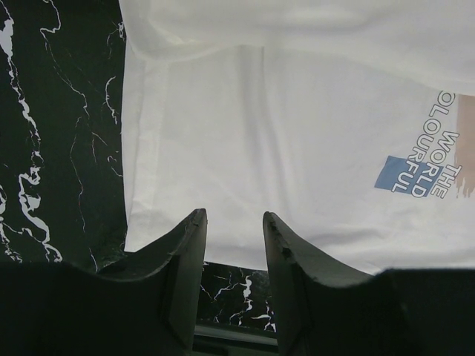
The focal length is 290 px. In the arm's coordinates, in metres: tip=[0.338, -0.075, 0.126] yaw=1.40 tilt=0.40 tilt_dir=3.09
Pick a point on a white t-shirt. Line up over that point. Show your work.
White t-shirt: pixel (246, 130)
Where the gripper would land: (243, 144)
Error right in the image ~ 0.003 m
Error up in the image ~ 0.013 m
Image right, in the arm's axes = (cos(yaw), sin(yaw)) = (cos(1.40), sin(1.40)) = (0.170, 0.985)
Image up, in the arm's axes = (-sin(yaw), cos(yaw)) = (-0.985, 0.170)
Move = error right * image right + error up * image up = 0.003 * (0.170, 0.985) + 0.013 * (-0.985, 0.170) = (-0.012, 0.005) m
New position = tip + move = (0.338, -0.075) + (-0.012, 0.005) = (0.326, -0.070) m
Length of the move = sqrt((-0.012)**2 + 0.005**2) = 0.013 m
Already lined up (within 0.02 m)? 0.013 < 0.02, so yes
